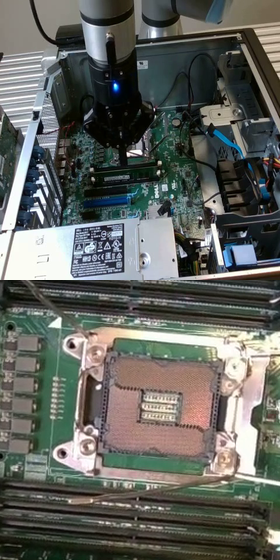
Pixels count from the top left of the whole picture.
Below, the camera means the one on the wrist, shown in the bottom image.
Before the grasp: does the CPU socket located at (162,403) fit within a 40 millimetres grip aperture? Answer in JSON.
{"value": false}
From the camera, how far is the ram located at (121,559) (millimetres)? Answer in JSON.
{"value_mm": 202}
